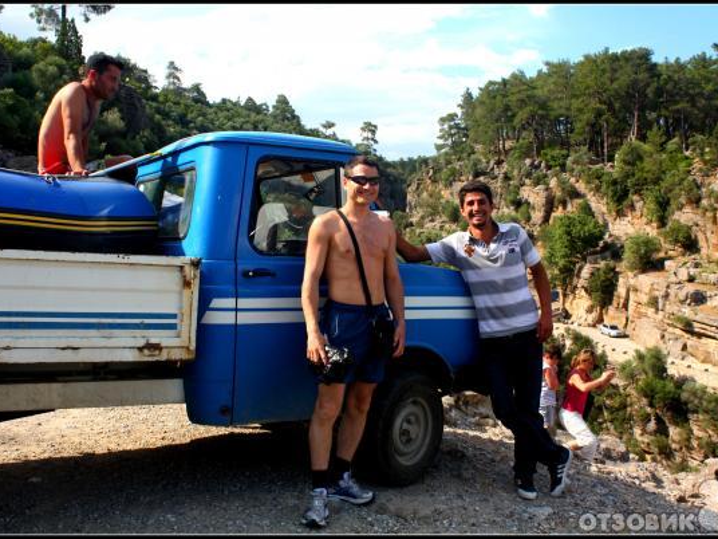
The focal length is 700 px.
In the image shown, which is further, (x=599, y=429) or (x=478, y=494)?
(x=599, y=429)

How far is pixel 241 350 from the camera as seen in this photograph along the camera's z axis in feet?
13.7

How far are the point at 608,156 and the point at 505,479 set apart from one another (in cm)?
8000

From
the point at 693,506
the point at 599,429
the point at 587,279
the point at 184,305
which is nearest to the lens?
the point at 184,305

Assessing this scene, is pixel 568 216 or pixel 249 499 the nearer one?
pixel 249 499

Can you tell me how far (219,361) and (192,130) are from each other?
225ft

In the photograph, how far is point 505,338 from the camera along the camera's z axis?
5028mm

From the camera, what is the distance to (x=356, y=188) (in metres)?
4.23

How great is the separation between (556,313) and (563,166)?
25.9 metres

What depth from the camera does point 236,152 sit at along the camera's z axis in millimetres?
4343

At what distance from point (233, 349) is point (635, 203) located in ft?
213

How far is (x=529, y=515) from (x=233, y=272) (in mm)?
2534

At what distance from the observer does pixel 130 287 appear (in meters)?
3.80

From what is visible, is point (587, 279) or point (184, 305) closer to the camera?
point (184, 305)

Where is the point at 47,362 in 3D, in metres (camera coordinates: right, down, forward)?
(-1.64, 0.49, 3.69)

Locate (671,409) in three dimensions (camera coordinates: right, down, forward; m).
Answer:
(16.06, 7.19, 36.28)

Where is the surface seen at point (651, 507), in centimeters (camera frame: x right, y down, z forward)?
(222, 181, 537)

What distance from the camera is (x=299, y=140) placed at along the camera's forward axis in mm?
4683

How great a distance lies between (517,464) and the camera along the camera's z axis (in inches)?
204

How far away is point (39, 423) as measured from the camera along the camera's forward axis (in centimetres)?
652

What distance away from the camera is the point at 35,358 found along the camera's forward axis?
140 inches

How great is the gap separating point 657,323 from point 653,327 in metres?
0.48

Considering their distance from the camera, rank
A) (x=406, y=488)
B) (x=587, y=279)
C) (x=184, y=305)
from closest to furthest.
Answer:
(x=184, y=305) → (x=406, y=488) → (x=587, y=279)
